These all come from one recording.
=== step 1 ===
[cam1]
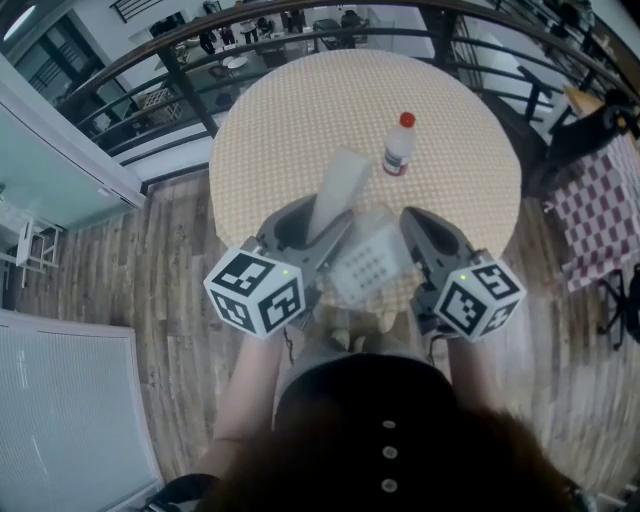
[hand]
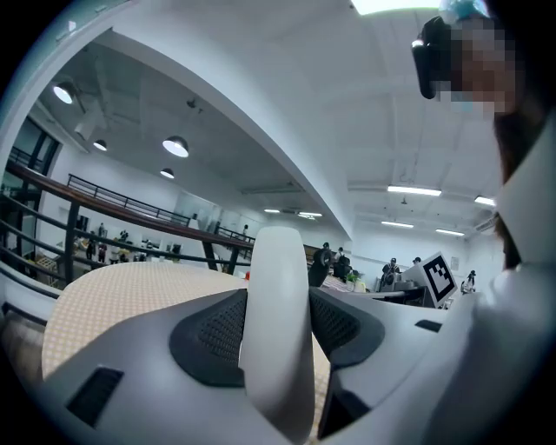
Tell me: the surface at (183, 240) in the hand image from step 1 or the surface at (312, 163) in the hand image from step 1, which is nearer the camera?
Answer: the surface at (312, 163) in the hand image from step 1
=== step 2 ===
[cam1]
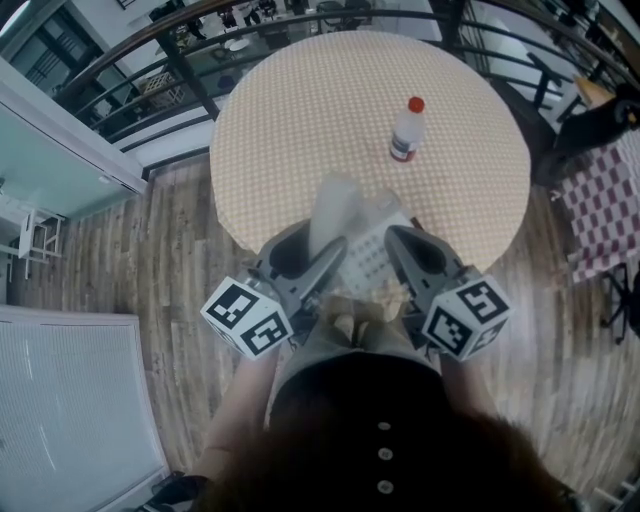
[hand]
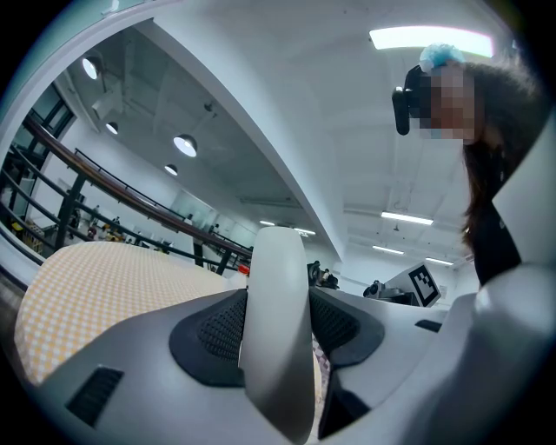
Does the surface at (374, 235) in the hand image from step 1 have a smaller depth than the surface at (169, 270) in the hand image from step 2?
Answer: no
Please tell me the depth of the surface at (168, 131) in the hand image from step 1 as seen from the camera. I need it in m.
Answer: ~2.73 m
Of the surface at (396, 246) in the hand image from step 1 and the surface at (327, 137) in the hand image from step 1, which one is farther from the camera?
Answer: the surface at (396, 246) in the hand image from step 1
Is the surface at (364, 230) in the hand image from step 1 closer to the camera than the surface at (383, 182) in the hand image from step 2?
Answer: no
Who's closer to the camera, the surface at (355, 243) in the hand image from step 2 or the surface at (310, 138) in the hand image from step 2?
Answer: the surface at (310, 138) in the hand image from step 2
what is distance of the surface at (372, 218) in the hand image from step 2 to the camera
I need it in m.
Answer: ~3.99 m
